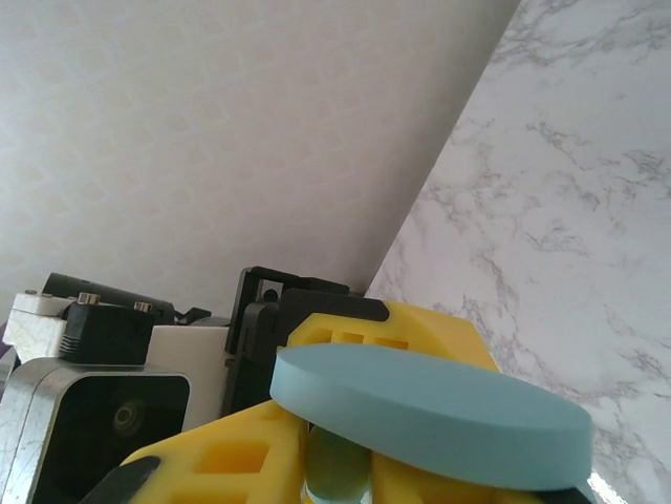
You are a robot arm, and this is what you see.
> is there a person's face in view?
No, no face visible.
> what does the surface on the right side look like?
It's white with grey marble-style veining.
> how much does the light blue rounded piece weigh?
Can't tell its weight from a photo.
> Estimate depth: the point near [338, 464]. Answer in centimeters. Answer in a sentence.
The point near [338, 464] sits about 8.3 centimetres away.
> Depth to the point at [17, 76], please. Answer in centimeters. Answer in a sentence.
I'd estimate 48.3 centimetres.
